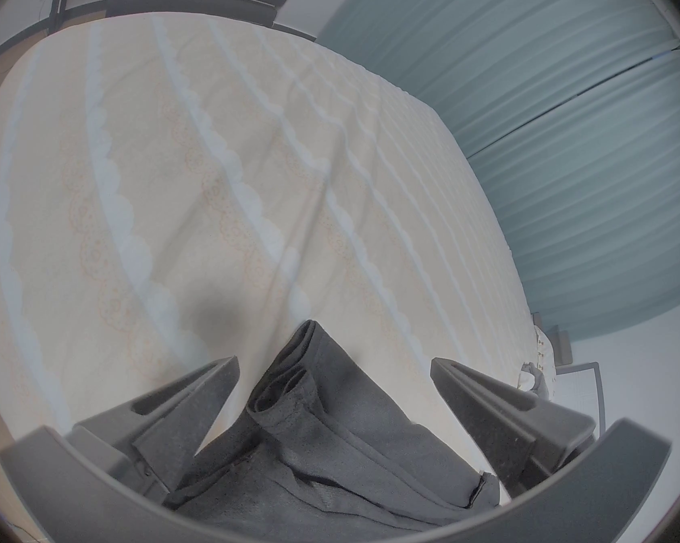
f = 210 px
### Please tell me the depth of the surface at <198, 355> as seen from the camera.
Estimated at 0.090 m.

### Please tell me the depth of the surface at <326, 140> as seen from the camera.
Estimated at 0.201 m.

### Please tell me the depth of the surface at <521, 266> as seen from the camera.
Estimated at 1.234 m.

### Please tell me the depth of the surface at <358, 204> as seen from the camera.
Estimated at 0.203 m.

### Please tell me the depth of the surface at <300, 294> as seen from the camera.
Estimated at 0.137 m.

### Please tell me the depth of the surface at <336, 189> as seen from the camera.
Estimated at 0.188 m.

